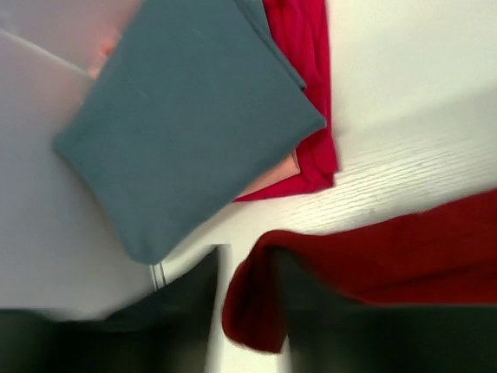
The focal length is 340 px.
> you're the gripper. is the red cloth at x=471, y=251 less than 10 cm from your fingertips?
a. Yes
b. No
b
